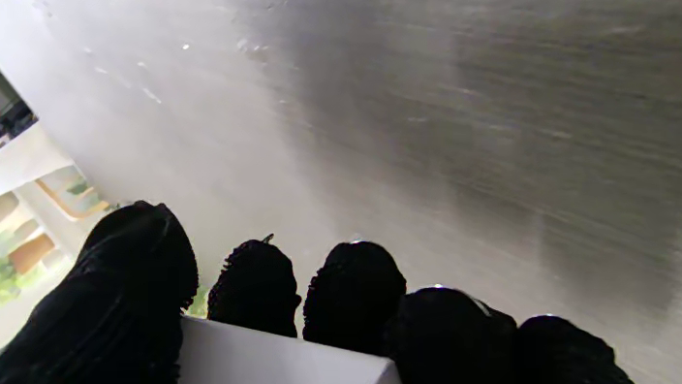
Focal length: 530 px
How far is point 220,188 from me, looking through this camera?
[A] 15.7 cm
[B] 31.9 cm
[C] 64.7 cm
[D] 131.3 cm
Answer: B
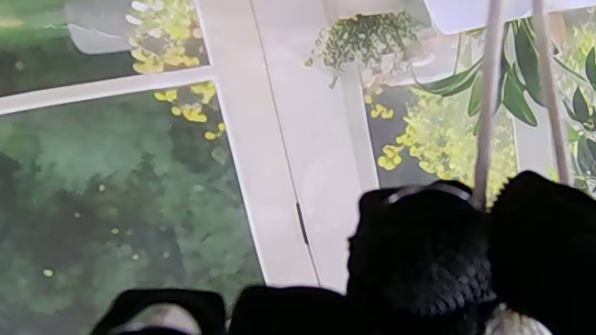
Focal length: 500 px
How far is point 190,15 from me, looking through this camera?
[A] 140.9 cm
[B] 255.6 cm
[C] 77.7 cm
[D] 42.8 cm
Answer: D
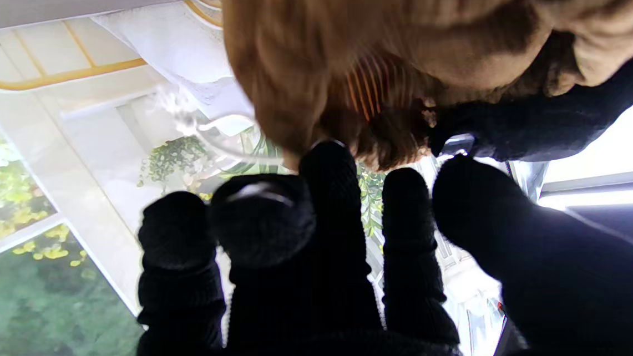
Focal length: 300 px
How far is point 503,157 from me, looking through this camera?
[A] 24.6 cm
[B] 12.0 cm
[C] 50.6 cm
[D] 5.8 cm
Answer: B
